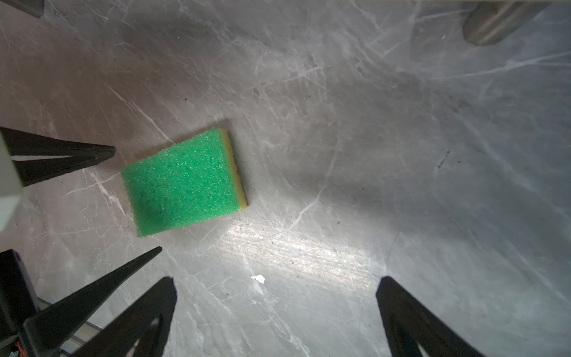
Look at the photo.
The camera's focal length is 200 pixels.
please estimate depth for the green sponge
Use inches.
7.0 inches
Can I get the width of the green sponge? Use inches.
2.7 inches
